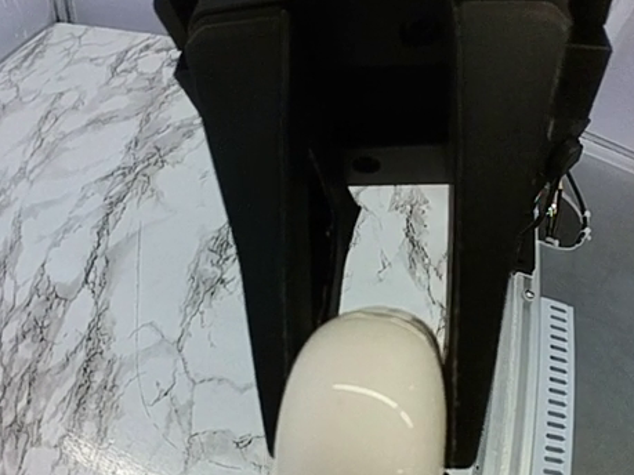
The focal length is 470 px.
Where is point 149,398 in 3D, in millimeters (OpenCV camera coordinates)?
(-126, 118, 319)

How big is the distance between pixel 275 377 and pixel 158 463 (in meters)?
0.274

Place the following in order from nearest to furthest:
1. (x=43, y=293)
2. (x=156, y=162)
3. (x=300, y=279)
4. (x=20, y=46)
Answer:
(x=300, y=279), (x=43, y=293), (x=156, y=162), (x=20, y=46)

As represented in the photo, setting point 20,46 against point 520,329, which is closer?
point 520,329

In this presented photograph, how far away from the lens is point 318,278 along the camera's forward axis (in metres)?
0.102

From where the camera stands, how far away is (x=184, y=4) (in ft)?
0.313

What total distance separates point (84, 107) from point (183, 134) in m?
0.152

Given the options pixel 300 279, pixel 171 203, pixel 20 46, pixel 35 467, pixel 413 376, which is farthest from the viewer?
pixel 20 46

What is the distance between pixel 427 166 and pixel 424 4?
0.053 meters

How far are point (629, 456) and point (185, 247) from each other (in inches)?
17.25

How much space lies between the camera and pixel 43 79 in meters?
0.560

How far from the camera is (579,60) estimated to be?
90mm

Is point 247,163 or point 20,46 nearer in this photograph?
point 247,163

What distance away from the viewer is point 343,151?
118 mm

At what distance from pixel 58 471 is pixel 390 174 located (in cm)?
31.7

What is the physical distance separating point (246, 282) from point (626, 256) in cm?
52.9

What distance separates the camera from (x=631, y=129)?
56.1 cm

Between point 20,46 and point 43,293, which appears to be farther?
point 20,46

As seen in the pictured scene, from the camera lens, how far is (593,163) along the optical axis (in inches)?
21.91

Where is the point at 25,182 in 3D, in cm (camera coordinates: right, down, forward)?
(-31.7, -6.0, 43.8)

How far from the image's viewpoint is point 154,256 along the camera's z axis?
39.9cm

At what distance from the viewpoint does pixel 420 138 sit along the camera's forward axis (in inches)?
4.46

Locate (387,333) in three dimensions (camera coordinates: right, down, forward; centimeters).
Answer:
(1.0, 1.3, 6.3)
